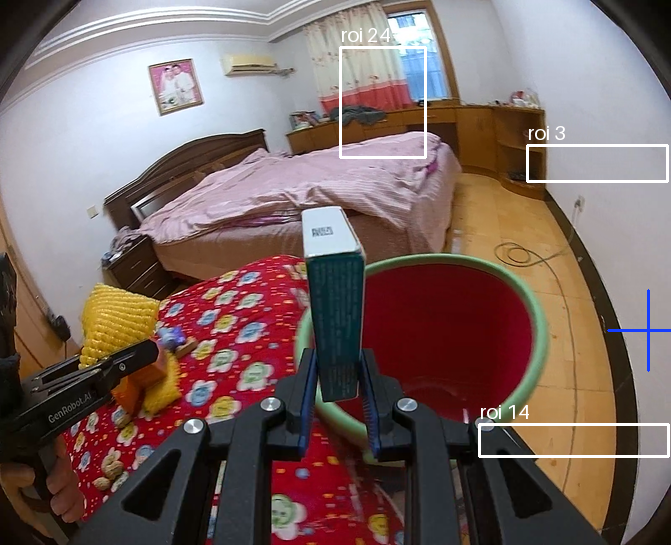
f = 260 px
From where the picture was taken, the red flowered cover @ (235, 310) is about 36.0 centimeters away.
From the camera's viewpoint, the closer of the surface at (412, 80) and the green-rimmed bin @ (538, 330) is the green-rimmed bin @ (538, 330).
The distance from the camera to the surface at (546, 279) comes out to 96.3 centimeters.
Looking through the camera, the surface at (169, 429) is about 21.2 centimeters away.
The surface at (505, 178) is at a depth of 187.0 centimeters.
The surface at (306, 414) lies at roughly 7.6 centimeters from the camera.
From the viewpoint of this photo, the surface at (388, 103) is 256.2 centimeters away.
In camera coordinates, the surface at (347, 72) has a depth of 248.9 centimeters.
